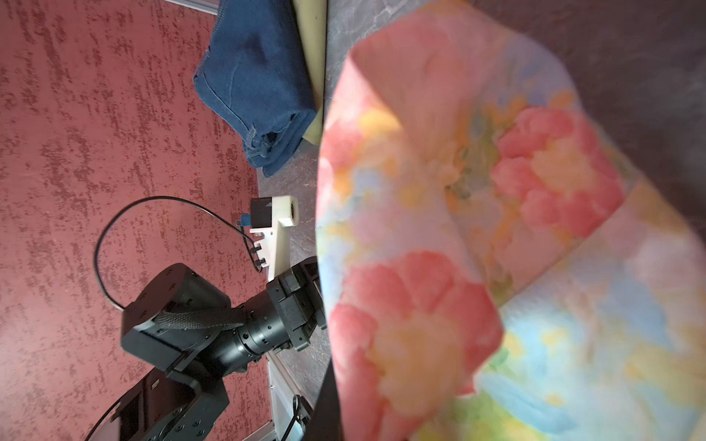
distance camera to the point at x=92, y=154: 0.423 m.
distance camera to the point at x=269, y=233: 0.268 m.
the point at x=267, y=397 behind the point at x=641, y=80 (depth): 0.611 m.
depth of the point at x=315, y=89: 0.295 m.
more remote of the point at x=68, y=425 and the point at x=342, y=405: The point at x=68, y=425.
